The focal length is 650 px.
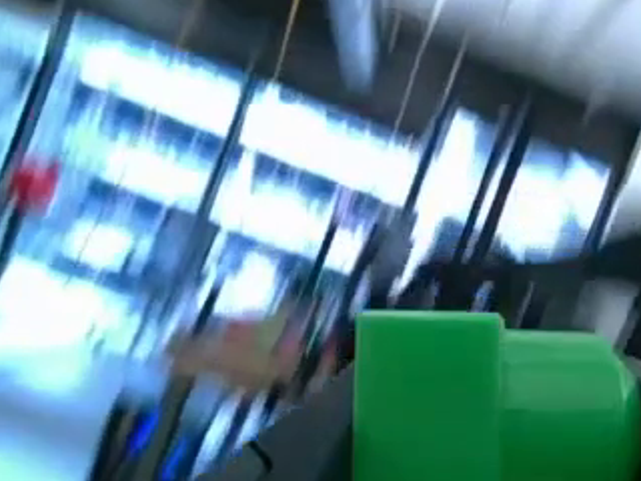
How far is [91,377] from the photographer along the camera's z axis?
3905 mm

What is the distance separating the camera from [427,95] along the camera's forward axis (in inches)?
172.16

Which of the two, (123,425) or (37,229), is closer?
(123,425)

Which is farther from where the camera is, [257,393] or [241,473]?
[257,393]

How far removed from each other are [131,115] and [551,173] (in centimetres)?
282.9

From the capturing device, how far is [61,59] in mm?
4701

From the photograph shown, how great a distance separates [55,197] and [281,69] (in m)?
1.71

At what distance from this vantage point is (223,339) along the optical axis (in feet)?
7.00

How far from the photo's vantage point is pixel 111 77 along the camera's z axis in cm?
466.5

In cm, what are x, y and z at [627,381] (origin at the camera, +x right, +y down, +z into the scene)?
(4.3, 2.0, 8.5)

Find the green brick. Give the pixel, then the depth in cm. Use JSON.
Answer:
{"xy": [475, 453], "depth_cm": 7.9}

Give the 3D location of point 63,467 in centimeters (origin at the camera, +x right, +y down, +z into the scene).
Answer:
(-103.3, 93.4, 281.4)

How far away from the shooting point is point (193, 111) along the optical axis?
4.59 meters

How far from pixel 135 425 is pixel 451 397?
2523 millimetres

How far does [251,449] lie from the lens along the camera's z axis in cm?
7.4

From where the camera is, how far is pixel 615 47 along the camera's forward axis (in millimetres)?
3887

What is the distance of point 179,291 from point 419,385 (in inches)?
177.71

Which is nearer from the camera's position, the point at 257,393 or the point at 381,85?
the point at 257,393
